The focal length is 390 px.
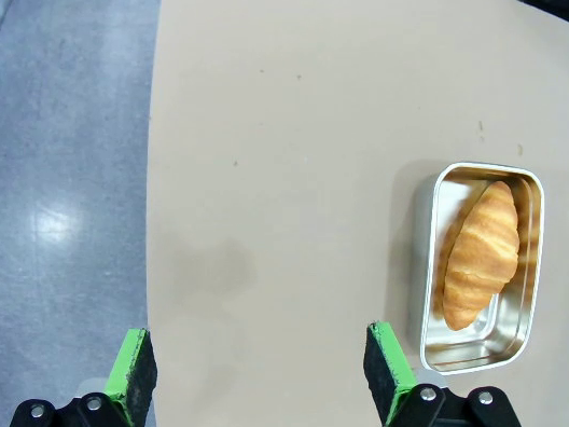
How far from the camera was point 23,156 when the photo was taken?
1.093m

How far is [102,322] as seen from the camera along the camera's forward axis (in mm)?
1152

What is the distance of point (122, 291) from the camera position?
115.6cm

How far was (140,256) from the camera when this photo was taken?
1.158 meters

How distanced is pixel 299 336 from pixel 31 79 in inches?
50.00

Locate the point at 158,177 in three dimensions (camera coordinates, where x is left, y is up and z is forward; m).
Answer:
(0.107, 0.031, 0.321)

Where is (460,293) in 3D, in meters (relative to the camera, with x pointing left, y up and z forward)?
(-0.161, -0.071, 0.326)

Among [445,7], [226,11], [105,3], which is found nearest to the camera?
[226,11]

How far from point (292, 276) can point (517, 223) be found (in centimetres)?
22.7

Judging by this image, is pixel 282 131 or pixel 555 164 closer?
pixel 282 131

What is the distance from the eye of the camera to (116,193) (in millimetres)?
1141

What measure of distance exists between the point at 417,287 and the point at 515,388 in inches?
8.07

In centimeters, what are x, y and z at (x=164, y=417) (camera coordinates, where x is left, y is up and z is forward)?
(11.6, -19.7, 33.1)

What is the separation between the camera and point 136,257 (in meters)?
1.156

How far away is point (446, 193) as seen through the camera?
35.3cm

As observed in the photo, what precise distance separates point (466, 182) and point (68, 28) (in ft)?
4.278

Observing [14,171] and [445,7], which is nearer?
[445,7]

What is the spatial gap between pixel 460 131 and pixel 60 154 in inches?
46.24

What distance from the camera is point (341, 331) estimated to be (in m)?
0.348

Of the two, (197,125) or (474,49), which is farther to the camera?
(474,49)

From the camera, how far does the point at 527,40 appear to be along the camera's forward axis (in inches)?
14.09

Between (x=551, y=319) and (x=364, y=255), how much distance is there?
0.862ft

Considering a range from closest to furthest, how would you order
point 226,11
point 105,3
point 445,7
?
point 226,11, point 445,7, point 105,3
